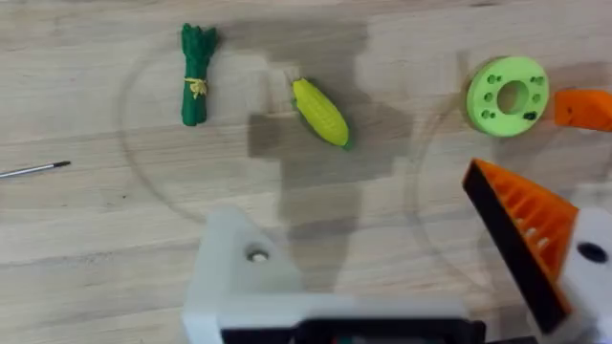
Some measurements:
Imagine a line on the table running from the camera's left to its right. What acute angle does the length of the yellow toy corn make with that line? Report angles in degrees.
45
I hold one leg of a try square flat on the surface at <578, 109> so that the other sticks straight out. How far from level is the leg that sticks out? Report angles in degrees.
7
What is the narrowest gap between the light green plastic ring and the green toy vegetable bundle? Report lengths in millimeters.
286
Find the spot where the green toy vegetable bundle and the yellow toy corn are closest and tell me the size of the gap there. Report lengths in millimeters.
89
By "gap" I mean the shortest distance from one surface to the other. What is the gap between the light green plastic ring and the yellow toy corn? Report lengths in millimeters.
144
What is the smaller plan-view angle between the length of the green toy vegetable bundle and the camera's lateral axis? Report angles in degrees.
86
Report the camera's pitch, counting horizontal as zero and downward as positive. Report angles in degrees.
80
